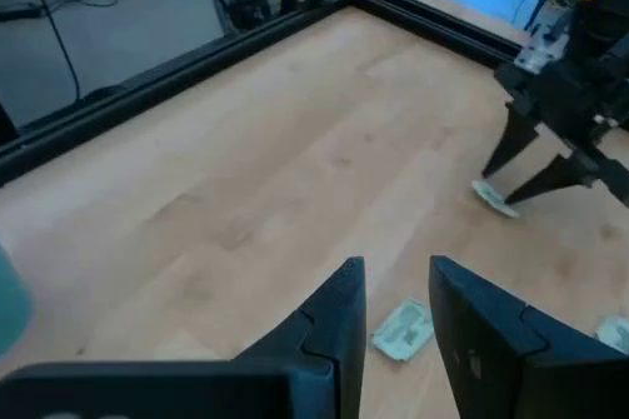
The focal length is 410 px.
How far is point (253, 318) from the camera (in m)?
0.287
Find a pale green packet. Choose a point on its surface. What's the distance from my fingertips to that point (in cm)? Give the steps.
Where the fingertips would meet: pixel (395, 269), depth: about 11.0 cm
Pale green packet: pixel (405, 332), depth: about 29.7 cm
Ahead = object depth - fingertip depth = 29.7 - 11.0 = 18.7 cm
Right of the fingertips: about 2.5 cm
Down from the fingertips: about 7.9 cm
Total distance = sqrt(ahead^2 + right^2 + down^2) = sqrt(18.7^2 + 2.5^2 + 7.9^2) = 20.5 cm
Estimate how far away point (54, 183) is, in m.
0.335
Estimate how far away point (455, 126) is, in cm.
48.1
